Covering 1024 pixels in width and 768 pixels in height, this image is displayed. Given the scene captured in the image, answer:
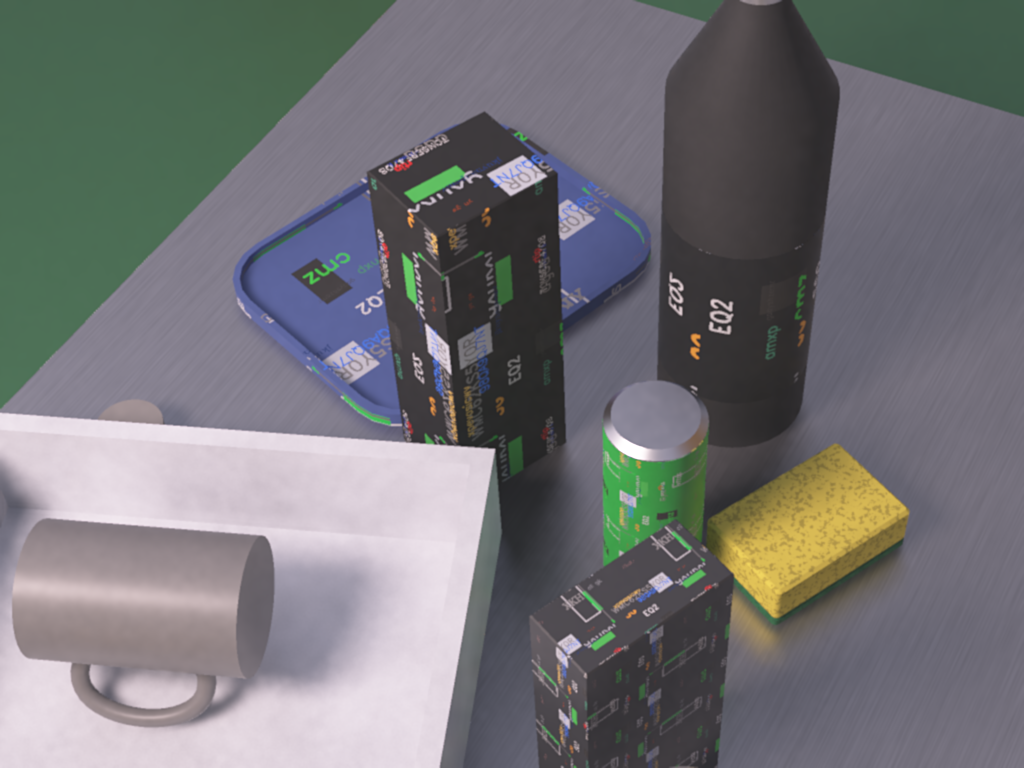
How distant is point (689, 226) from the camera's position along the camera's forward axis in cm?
91.8

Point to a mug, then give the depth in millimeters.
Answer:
[144,607], 865 millimeters

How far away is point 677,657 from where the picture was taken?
0.782m

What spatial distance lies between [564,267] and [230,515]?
0.279m

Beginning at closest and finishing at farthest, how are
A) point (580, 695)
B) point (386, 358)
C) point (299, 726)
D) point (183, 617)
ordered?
1. point (580, 695)
2. point (183, 617)
3. point (299, 726)
4. point (386, 358)

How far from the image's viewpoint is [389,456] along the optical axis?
0.944 metres

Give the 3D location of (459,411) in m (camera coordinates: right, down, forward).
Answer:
(-0.028, 0.015, 0.953)

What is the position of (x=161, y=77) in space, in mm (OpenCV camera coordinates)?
(-463, -404, 2320)

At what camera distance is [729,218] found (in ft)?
2.946

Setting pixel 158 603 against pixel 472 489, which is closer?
pixel 158 603

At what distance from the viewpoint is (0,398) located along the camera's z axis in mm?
1956

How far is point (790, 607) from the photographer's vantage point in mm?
945

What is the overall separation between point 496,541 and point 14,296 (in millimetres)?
1240

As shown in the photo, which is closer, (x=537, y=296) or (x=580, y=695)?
(x=580, y=695)

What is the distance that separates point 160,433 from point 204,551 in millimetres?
110

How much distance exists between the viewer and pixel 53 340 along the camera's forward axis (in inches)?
79.19

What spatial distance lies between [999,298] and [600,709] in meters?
0.475

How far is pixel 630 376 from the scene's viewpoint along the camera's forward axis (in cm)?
107.4

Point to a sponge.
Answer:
[807,532]
